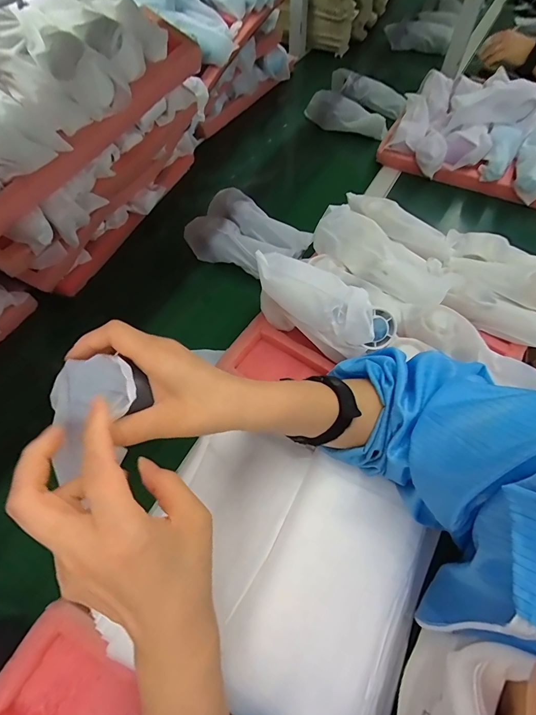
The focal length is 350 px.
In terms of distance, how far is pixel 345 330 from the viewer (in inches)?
16.72

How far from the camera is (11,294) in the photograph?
52.4 cm

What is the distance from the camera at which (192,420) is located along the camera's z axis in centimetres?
25.2

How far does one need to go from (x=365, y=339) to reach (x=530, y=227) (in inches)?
24.02

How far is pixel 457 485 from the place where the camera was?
0.28 metres

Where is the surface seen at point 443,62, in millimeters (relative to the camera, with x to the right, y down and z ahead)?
(445, -748, 901)

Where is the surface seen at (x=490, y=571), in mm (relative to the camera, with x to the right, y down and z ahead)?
(152, 146, 239)

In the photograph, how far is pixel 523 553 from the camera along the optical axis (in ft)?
0.65

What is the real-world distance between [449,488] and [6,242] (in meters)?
0.58

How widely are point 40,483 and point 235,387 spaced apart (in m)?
0.13

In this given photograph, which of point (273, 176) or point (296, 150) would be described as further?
point (273, 176)

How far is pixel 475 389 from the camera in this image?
0.31 metres

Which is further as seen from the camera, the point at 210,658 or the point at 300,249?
the point at 300,249

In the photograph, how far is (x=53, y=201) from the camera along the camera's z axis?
0.47m

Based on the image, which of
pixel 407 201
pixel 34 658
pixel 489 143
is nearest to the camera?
pixel 34 658

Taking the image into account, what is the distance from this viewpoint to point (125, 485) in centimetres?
19.4

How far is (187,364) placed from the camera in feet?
0.83

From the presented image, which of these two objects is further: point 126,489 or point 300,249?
point 300,249

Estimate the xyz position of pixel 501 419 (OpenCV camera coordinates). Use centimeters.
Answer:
(17.4, 4.7, 26.2)

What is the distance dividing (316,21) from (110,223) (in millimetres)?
883

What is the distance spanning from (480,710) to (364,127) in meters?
0.95

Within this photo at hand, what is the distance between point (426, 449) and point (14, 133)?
1.793 ft

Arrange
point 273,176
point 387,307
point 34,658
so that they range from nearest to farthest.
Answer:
point 34,658
point 387,307
point 273,176
